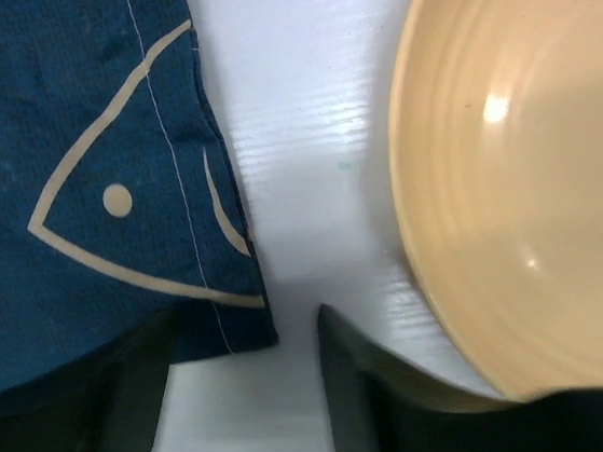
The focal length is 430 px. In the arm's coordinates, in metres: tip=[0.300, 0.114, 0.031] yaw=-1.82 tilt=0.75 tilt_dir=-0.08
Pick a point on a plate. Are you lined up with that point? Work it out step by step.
Plate: at (496, 103)
Where the gripper would land if it went straight down: (245, 315)
Error right in the picture: about 0.079 m
Error up in the picture: about 0.068 m
Picture right, in the arm's axes = (cos(yaw), sin(yaw)) = (cos(-1.82), sin(-1.82)) = (-0.247, -0.969)
Picture up, in the arm's axes = (-sin(yaw), cos(yaw)) = (0.969, -0.247)
Move = error right * picture right + error up * picture up = 0.079 * (-0.247, -0.969) + 0.068 * (0.969, -0.247) = (0.046, -0.093) m
New position = tip + move = (0.300, 0.114) + (0.046, -0.093) = (0.346, 0.021) m
Distance to move = sqrt(0.046^2 + (-0.093)^2) = 0.104 m
Lined up (within 0.02 m)? 0.104 >= 0.02, so no
